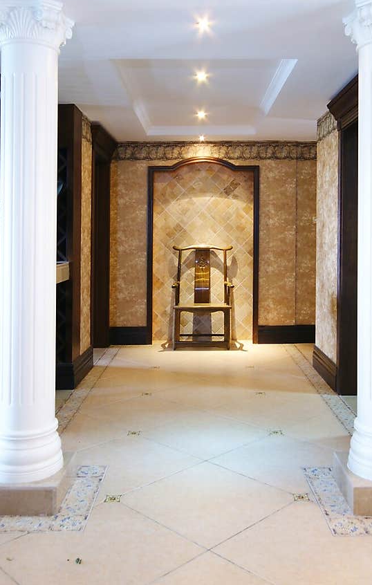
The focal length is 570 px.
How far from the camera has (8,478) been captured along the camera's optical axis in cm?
298

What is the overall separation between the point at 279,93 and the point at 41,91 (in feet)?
8.38

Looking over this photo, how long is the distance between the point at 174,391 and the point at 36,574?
286 centimetres

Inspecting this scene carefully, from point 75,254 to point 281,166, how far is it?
3369 millimetres

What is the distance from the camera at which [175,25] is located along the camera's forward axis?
10.5 ft

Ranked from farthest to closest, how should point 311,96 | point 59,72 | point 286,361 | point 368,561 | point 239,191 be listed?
point 239,191 > point 286,361 > point 311,96 > point 59,72 > point 368,561

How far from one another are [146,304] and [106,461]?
4.01 m

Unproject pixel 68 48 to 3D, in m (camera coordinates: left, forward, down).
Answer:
(0.74, 3.59, -1.55)

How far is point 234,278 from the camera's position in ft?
25.4

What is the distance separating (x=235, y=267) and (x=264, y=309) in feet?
2.24

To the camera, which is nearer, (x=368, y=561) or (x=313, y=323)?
(x=368, y=561)

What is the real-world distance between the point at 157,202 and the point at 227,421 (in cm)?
398

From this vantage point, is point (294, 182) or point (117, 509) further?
point (294, 182)

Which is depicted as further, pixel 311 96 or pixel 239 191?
pixel 239 191

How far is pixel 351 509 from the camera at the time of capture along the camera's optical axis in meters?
2.93

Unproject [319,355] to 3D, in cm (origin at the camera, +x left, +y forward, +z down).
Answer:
(-137, 591, 65)

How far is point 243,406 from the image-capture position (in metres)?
4.77

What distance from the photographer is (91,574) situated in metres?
2.42

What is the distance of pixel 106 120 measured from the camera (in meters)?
6.00

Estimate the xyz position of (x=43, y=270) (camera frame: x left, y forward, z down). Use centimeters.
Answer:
(76, 308, -12)

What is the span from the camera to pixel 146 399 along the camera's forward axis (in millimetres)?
4978

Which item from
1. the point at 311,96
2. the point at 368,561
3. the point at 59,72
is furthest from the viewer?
the point at 311,96

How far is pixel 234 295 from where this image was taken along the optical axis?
7.75 meters
